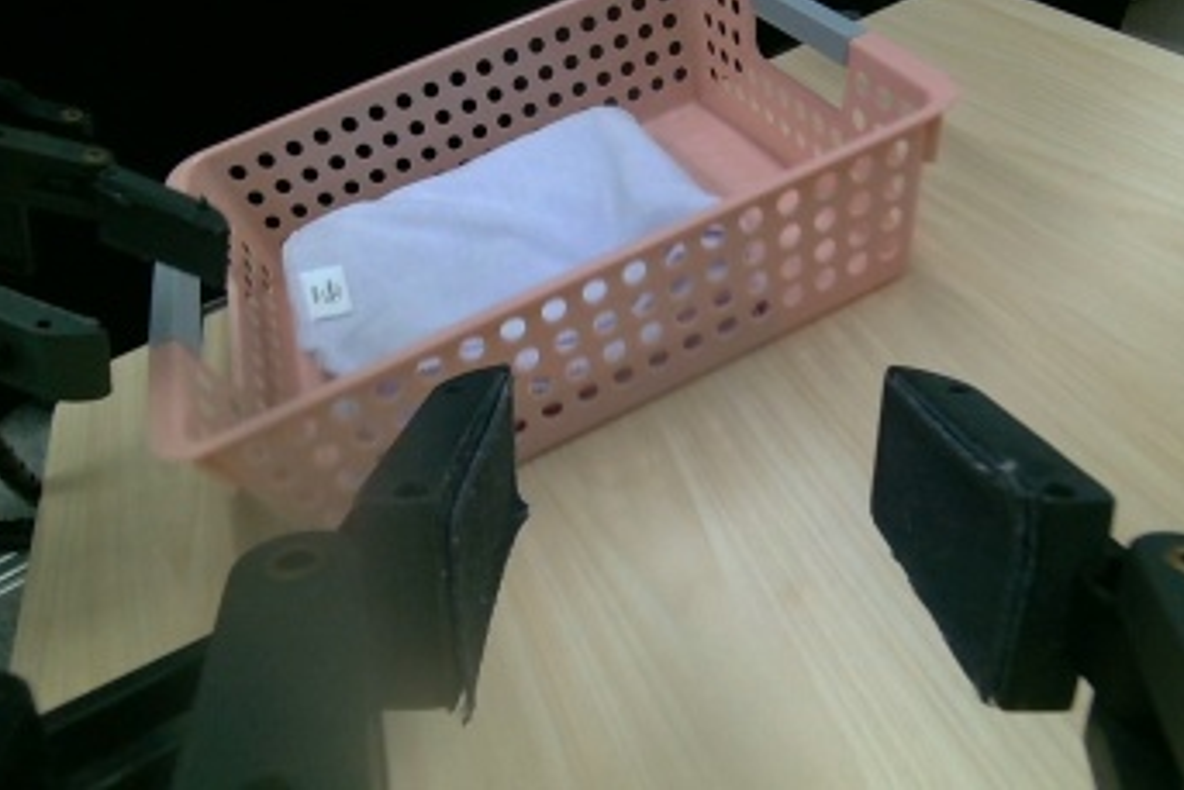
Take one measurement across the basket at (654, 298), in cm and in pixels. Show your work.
Actual span ≈ 29.7 cm
Edges: (150, 393), (931, 69)
Span in pixels = √((931 − 150)² + (393 − 69)²) = 846 px
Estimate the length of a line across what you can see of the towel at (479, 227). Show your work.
Actual span ≈ 18.9 cm
Edges: (297, 312), (657, 146)
Span in pixels = √((657 − 297)² + (312 − 146)²) = 396 px
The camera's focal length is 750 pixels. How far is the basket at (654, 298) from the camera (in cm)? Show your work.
Distance from the camera = focal length × actual span ÷ span in pixels = 750 × 29.7 ÷ 846 = 26.3 cm
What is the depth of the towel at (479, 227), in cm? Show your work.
Distance from the camera = focal length × actual span ÷ span in pixels = 750 × 18.9 ÷ 396 = 35.8 cm
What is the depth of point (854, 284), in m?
0.309
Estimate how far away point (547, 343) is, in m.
0.260
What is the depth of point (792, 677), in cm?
22.5
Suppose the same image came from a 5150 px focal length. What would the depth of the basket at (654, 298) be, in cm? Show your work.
Distance from the camera = focal length × actual span ÷ span in pixels = 5150 × 29.7 ÷ 846 = 180.8 cm
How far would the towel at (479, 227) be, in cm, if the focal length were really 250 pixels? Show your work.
Distance from the camera = focal length × actual span ÷ span in pixels = 250 × 18.9 ÷ 396 = 11.9 cm
